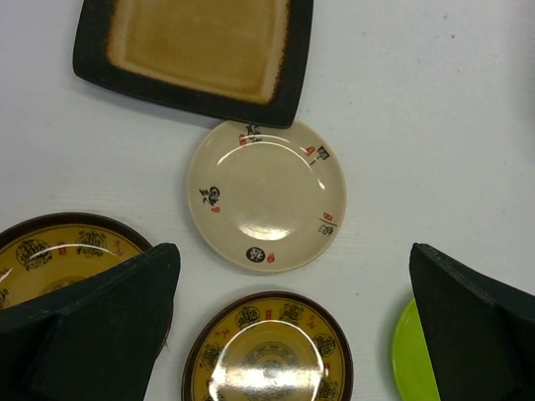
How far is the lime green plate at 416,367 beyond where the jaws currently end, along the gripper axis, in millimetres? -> 38 mm
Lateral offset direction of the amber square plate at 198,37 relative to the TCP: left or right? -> left
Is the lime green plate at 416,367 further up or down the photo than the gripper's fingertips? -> down
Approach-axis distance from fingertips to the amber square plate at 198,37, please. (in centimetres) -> 27.8 cm
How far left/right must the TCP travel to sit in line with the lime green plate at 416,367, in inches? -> right by 4.5 in
